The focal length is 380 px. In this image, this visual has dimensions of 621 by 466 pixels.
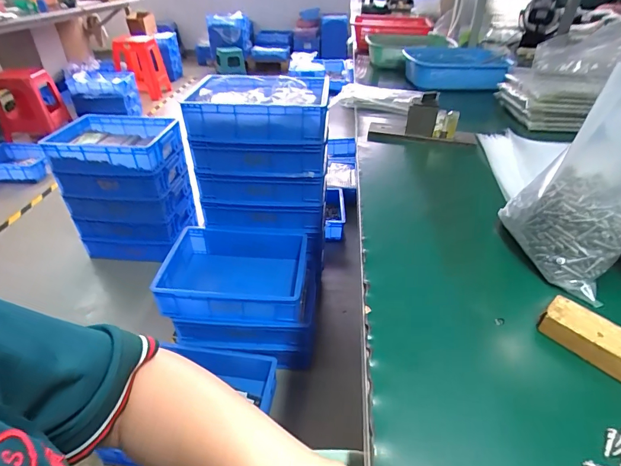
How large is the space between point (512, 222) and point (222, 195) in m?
0.912

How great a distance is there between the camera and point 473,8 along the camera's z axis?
1.228 meters

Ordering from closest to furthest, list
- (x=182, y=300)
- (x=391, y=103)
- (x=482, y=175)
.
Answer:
(x=482, y=175)
(x=391, y=103)
(x=182, y=300)

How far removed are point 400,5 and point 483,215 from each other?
6.325ft

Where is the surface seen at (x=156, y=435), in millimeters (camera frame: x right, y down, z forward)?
(-106, 139, 260)

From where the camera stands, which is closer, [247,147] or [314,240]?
[247,147]

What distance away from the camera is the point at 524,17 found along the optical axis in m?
1.313

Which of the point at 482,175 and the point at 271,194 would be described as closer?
the point at 482,175

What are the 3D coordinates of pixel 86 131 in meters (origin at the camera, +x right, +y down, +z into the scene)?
(-0.899, -0.407, 1.517)

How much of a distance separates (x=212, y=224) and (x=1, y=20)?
1920 mm

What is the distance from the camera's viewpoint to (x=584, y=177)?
445mm

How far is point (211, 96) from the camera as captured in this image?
1137 millimetres

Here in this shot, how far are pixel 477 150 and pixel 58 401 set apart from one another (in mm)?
699

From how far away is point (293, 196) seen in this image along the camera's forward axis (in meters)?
1.181

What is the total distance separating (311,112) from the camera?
101.3 centimetres

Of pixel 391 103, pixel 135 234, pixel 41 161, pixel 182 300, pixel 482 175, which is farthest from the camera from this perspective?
pixel 41 161

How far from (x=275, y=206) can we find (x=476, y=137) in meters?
0.648

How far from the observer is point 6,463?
0.166 meters

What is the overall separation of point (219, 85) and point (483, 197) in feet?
3.283

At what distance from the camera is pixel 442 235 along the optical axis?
0.559 meters

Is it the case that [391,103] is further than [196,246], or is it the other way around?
[196,246]

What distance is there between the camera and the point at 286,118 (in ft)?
3.377

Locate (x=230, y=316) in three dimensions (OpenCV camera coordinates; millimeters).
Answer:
(-223, 233, 1061)
